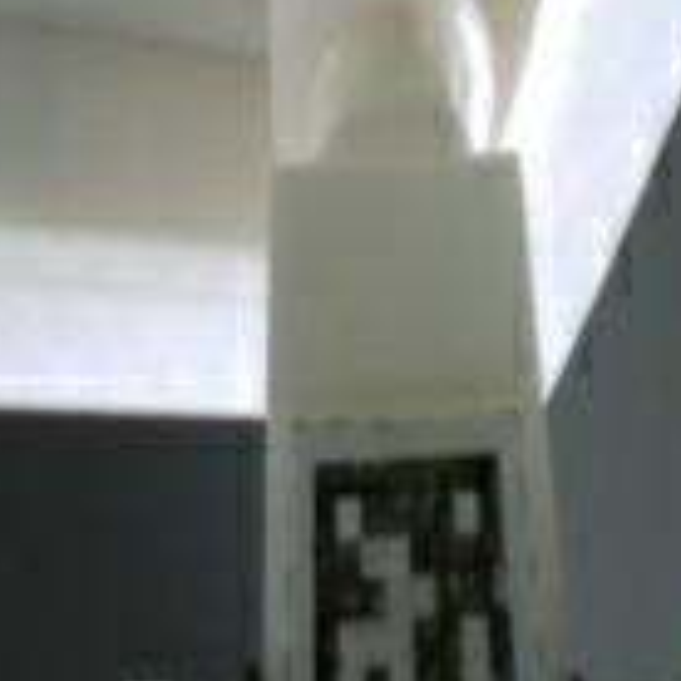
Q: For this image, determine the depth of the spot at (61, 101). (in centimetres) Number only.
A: 13.0
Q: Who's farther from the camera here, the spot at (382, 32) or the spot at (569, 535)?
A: spot at (569, 535)
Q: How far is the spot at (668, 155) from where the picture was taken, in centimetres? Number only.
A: 17.0
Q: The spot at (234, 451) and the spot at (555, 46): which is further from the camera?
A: spot at (234, 451)
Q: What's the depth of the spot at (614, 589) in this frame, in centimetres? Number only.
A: 26.7
